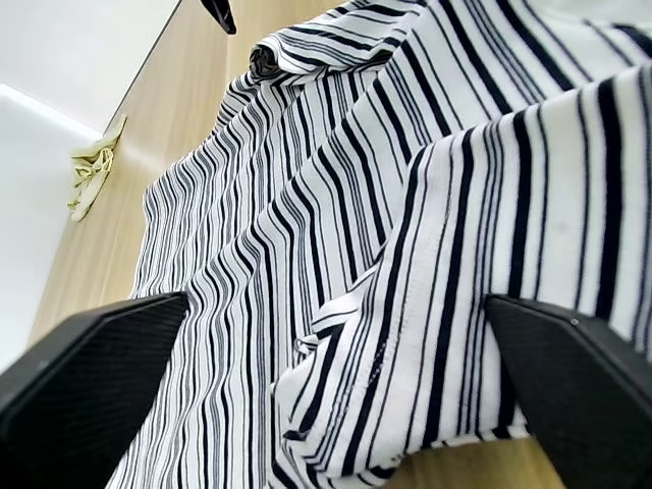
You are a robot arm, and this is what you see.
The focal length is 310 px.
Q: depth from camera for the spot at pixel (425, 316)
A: 10.5 cm.
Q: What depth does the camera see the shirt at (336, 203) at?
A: 15.5 cm.
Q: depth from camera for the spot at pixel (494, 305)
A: 9.3 cm.
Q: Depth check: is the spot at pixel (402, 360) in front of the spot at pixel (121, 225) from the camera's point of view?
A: Yes.
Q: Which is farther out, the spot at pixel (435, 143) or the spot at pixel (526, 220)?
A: The spot at pixel (435, 143).
